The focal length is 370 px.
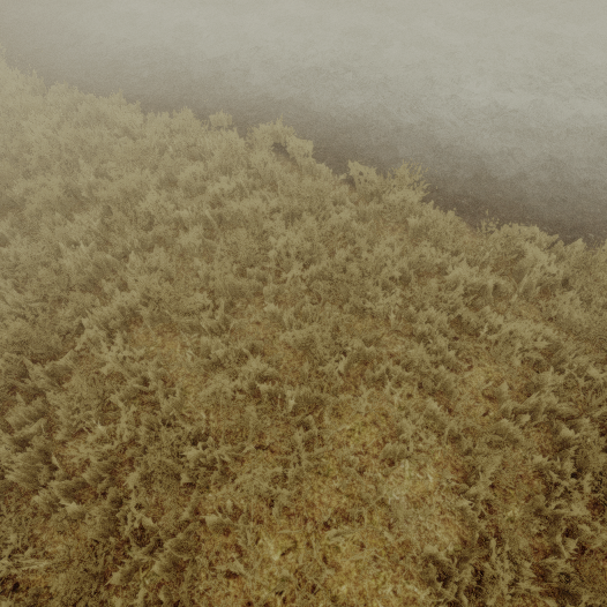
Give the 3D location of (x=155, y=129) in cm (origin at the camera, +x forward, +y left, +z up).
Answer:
(687, 268, 314)

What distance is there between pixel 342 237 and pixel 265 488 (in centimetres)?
370

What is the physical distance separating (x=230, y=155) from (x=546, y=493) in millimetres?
6281

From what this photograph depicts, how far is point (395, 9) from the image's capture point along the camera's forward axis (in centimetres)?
1170

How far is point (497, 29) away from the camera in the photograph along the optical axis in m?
10.6

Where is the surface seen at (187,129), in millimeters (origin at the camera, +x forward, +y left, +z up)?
(6780, 2070, 3105)

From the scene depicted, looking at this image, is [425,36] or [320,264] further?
[425,36]

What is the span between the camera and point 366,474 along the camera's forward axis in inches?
144

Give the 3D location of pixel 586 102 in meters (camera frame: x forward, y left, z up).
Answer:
(8.02, -6.22, 4.41)

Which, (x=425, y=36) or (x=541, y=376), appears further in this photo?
(x=425, y=36)

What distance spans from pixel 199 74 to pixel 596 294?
946 cm

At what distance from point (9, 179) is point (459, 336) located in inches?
281

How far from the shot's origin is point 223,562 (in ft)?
10.1

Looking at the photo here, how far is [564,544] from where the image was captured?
3092mm

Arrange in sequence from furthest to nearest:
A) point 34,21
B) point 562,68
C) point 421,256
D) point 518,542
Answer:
point 34,21
point 562,68
point 421,256
point 518,542

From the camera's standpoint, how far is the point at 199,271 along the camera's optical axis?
4970 millimetres

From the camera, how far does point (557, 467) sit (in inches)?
135

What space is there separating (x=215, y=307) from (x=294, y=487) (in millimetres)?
2322

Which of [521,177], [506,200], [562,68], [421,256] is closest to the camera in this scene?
[421,256]

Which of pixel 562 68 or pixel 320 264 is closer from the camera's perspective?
pixel 320 264

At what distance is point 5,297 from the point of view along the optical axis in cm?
458

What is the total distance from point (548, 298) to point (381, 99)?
5.83 meters

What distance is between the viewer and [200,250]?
544 centimetres
